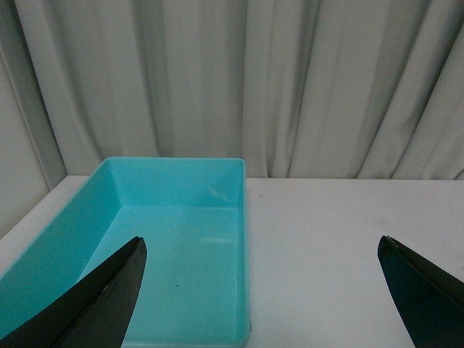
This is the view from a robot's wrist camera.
- Quick one: depth of the teal bin near <184, 204>?
- 499 millimeters.
- Is the teal bin near <184, 204> left or right of the robot hand?
- Left.
